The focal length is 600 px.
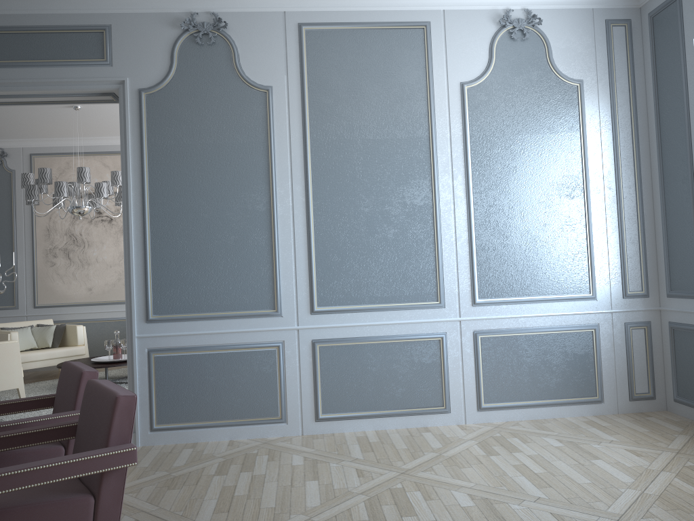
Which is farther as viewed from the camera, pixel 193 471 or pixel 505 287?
pixel 505 287

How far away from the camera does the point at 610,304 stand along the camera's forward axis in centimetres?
391

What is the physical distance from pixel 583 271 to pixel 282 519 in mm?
2501

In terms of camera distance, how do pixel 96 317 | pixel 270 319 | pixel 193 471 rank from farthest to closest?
pixel 96 317 > pixel 270 319 > pixel 193 471

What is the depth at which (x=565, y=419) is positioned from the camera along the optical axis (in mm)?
3801

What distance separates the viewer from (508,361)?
3.83 meters

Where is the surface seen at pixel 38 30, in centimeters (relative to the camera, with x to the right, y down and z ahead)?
(-189, -134, 367)

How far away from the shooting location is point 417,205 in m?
3.83

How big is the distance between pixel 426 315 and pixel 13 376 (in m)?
3.49

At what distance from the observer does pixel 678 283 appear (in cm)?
373

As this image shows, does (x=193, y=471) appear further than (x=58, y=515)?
Yes

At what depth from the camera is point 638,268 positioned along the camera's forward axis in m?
3.93

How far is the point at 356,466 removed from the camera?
3071mm

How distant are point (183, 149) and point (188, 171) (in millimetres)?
143

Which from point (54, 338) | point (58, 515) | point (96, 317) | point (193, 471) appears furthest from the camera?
point (96, 317)

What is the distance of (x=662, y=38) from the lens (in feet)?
12.4

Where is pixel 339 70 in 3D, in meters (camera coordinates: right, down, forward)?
(-0.05, -1.14, 3.82)

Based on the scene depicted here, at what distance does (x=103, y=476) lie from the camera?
191 cm

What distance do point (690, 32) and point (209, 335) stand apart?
3381mm

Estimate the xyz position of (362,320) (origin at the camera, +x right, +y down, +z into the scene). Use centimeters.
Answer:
(10, 44, 377)

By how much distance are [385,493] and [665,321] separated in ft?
7.60

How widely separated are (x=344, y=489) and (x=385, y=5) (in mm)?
2898
